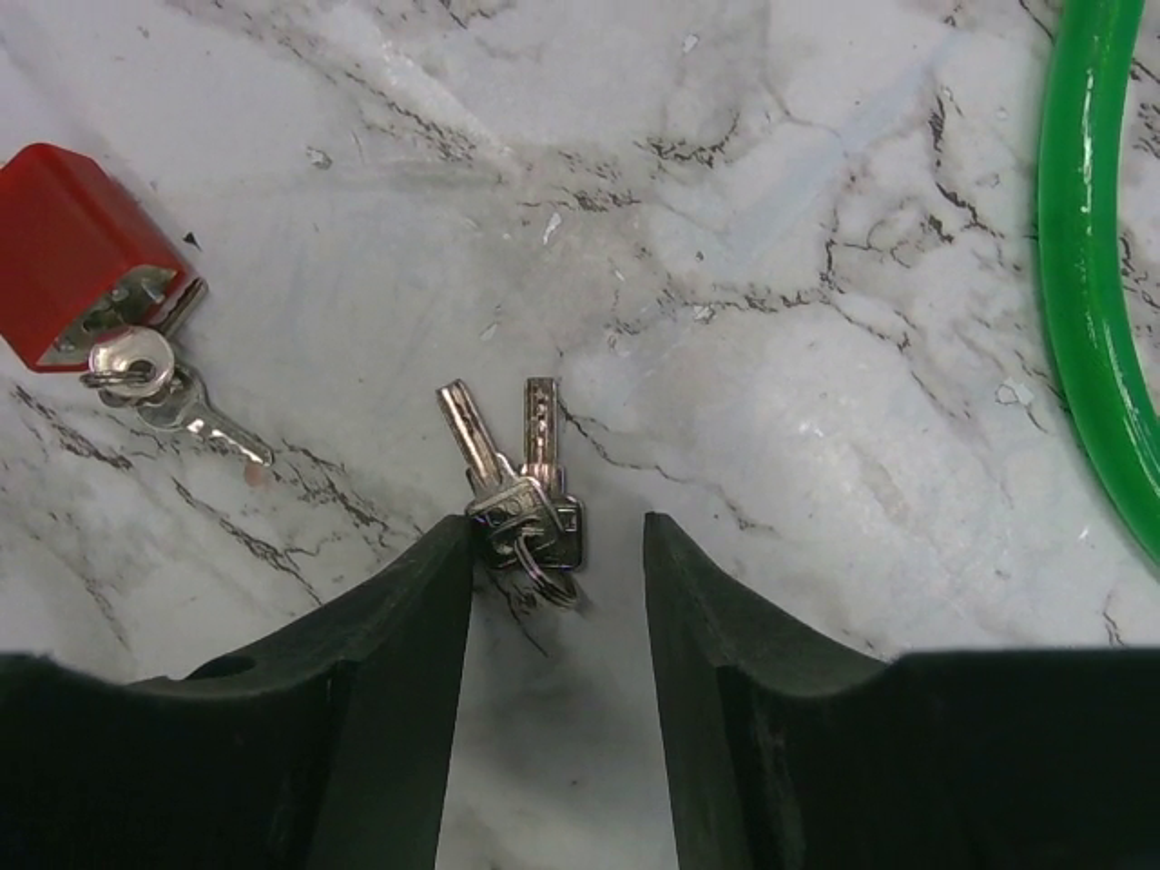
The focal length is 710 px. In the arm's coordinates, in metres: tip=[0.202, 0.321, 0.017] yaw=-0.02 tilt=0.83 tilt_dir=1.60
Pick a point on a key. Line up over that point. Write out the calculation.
Key: at (510, 506)
Spot straight below the gripper: (556, 531)
Error right in the image ≈ -0.010 m
Error up in the image ≈ 0.005 m
Image right, in the arm's axes = (cos(yaw), sin(yaw)) = (cos(-0.02), sin(-0.02)) = (1.000, -0.020)
Image up, in the arm's axes = (-sin(yaw), cos(yaw)) = (0.020, 1.000)
Move = error right × image right + error up × image up = -0.010 × (1.000, -0.020) + 0.005 × (0.020, 1.000) = (-0.010, 0.005) m
Target = tip + move = (0.202, 0.321) + (-0.010, 0.005) = (0.192, 0.326) m
Distance to move = √((-0.010)² + 0.005²) = 0.011 m
Already lined up (within 0.02 m)? 0.011 < 0.02, so yes
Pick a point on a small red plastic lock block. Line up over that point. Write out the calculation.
Small red plastic lock block: at (78, 243)
Spot straight below the gripper: (556, 531)
Error right in the image ≈ -0.089 m
Error up in the image ≈ 0.057 m
Image right, in the arm's axes = (cos(yaw), sin(yaw)) = (cos(-0.02), sin(-0.02)) = (1.000, -0.020)
Image up, in the arm's axes = (-sin(yaw), cos(yaw)) = (0.020, 1.000)
Move = error right × image right + error up × image up = -0.089 × (1.000, -0.020) + 0.057 × (0.020, 1.000) = (-0.088, 0.059) m
Target = tip + move = (0.202, 0.321) + (-0.088, 0.059) = (0.114, 0.380) m
Distance to move = √((-0.088)² + 0.059²) = 0.106 m
Already lined up (within 0.02 m)? 0.106 ≥ 0.02, so no
